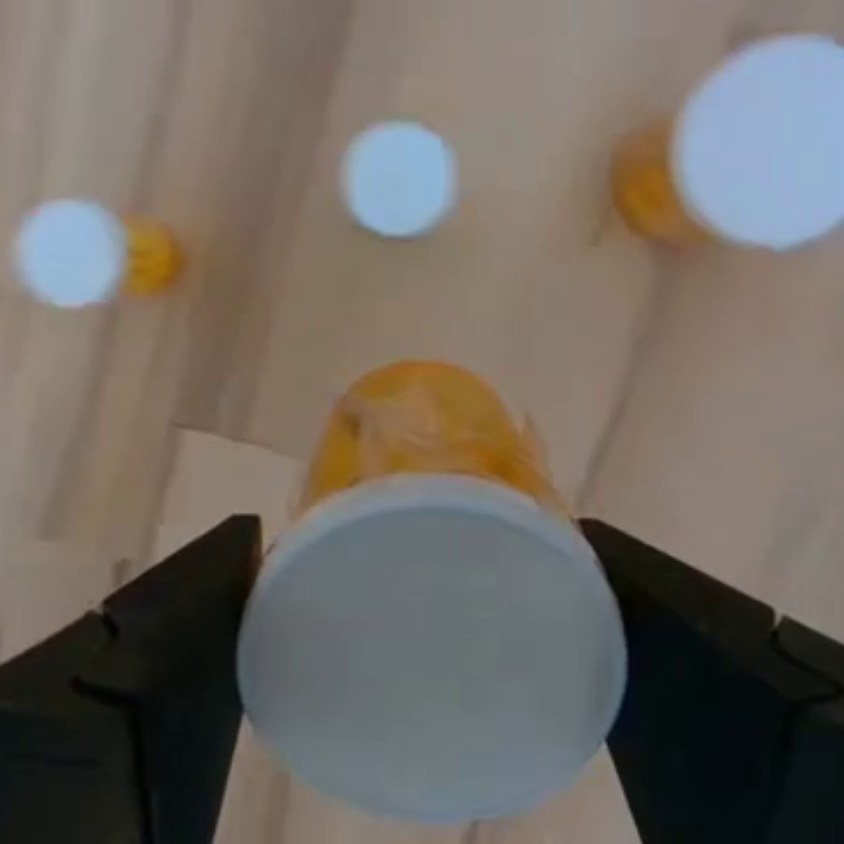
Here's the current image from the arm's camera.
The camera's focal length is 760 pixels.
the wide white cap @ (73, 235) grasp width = 2.6 centimetres
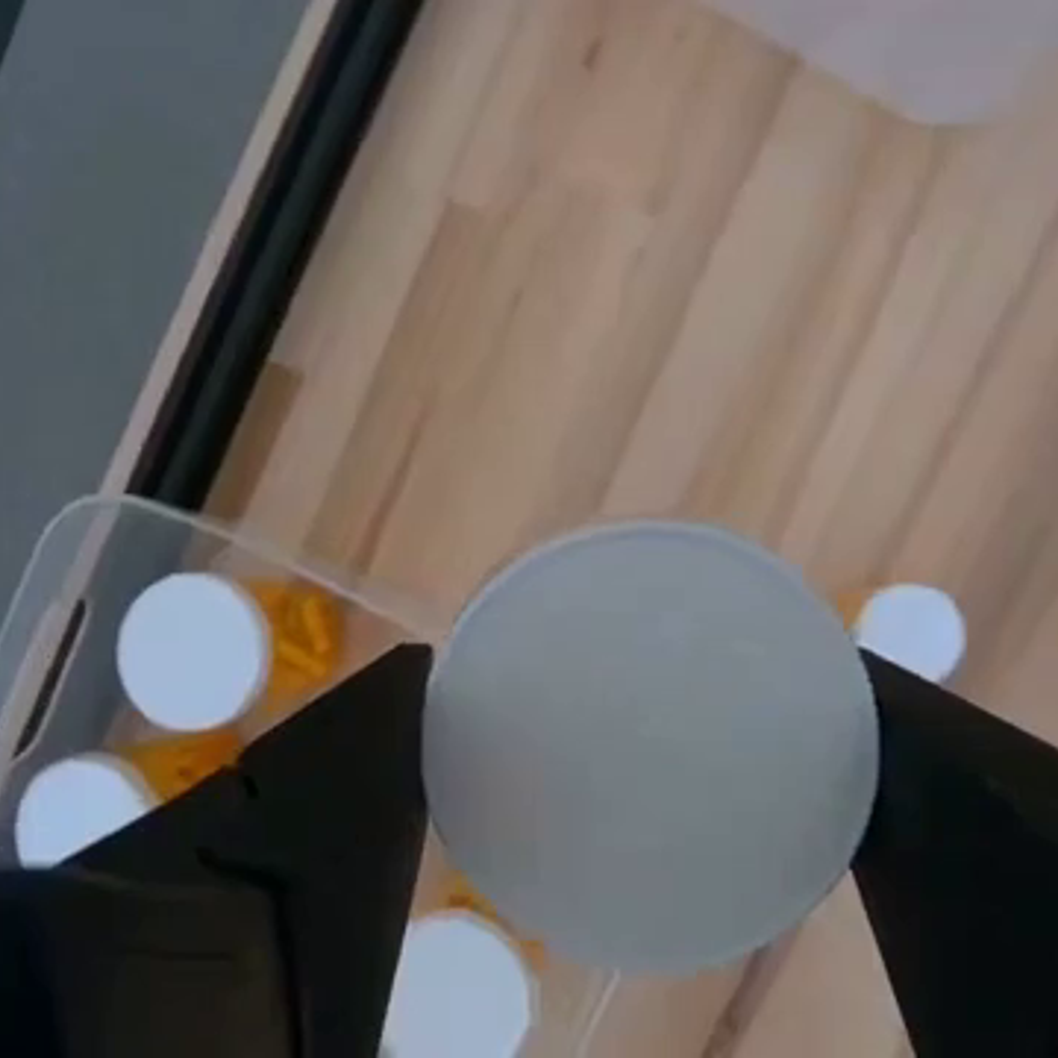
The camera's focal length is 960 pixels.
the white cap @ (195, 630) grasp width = 4.3 centimetres
